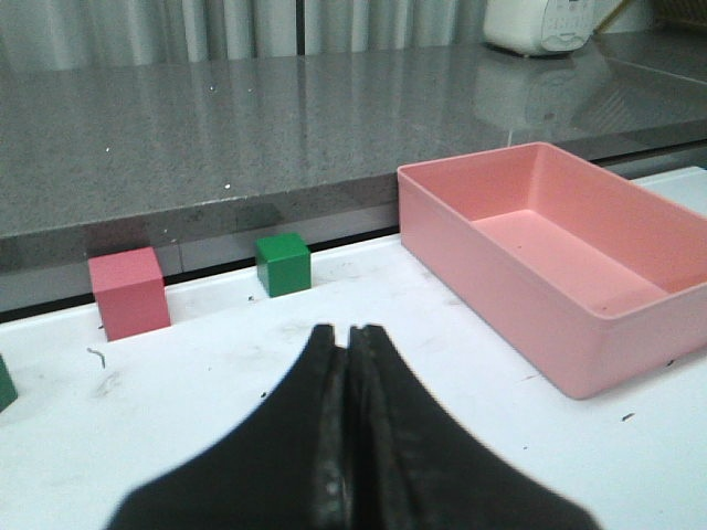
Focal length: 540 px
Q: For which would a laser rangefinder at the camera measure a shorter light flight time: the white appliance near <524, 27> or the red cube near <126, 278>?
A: the red cube
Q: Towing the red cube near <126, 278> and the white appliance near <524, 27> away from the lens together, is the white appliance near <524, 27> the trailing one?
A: no
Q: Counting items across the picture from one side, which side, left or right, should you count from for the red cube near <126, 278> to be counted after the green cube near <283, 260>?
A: right
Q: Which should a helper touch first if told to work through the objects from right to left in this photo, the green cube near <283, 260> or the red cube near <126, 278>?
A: the green cube
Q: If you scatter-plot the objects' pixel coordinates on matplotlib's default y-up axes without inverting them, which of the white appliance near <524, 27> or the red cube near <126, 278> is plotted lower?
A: the white appliance
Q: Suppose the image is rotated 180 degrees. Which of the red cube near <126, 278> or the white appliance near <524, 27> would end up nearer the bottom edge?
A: the white appliance
